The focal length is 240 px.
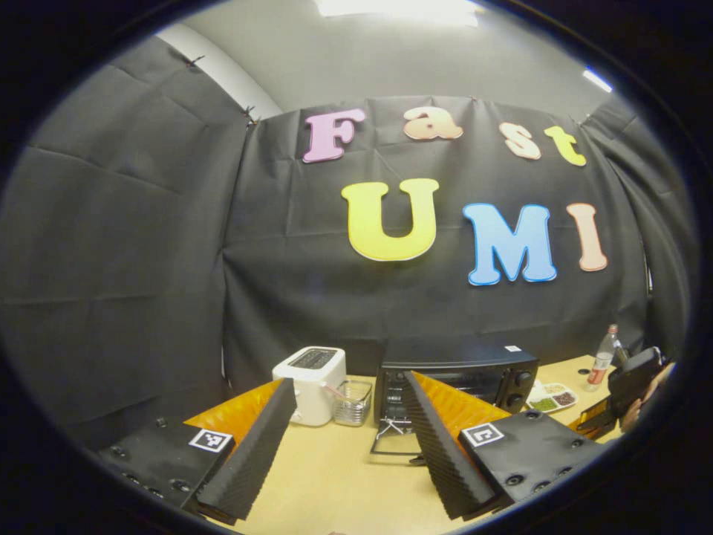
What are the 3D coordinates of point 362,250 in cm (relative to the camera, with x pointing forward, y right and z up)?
(79.4, 1.9, 6.4)

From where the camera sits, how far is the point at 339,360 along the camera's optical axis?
55.0cm

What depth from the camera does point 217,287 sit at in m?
0.789

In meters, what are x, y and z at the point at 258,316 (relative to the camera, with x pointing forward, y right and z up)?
(0.846, -0.380, -0.218)

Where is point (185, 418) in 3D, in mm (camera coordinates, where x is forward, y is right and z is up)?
(498, -588, -605)

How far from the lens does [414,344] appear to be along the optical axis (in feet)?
1.862

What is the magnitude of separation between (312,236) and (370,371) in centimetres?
59.9

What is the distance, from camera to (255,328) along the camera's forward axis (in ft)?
2.753

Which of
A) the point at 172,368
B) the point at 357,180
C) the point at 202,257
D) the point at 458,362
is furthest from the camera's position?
the point at 357,180

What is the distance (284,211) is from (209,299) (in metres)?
0.482

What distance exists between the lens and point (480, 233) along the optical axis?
73.9 centimetres

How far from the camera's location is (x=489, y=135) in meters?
0.787

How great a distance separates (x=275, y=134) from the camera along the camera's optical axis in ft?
3.331

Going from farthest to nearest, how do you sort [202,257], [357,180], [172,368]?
[357,180]
[202,257]
[172,368]

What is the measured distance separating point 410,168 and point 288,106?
2506 mm

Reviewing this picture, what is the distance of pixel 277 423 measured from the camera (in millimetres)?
93

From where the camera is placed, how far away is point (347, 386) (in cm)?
55.1

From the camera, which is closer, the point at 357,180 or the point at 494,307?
the point at 494,307

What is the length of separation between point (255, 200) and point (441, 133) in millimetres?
877

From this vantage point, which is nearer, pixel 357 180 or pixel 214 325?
pixel 214 325

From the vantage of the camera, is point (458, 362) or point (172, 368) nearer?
point (458, 362)

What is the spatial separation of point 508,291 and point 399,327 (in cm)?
40.9

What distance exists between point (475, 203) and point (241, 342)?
3.572ft
